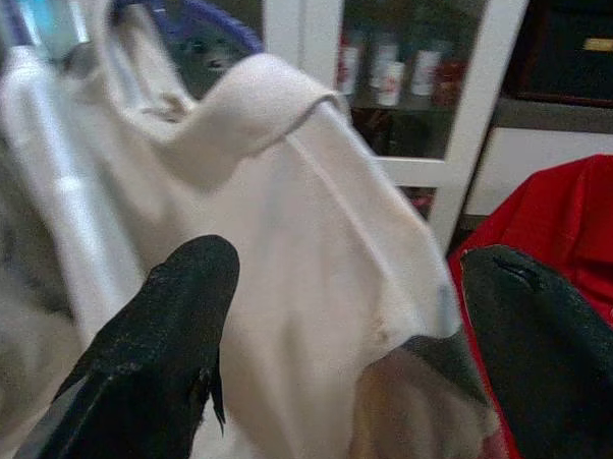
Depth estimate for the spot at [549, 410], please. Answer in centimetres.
6.7 cm
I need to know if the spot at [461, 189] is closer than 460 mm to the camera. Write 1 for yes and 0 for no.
0
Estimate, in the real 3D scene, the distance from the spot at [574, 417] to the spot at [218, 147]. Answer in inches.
5.6 in
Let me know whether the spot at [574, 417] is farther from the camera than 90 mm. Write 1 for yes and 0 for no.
0
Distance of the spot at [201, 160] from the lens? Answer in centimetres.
17.4 cm
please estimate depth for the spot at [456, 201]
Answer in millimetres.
910 mm
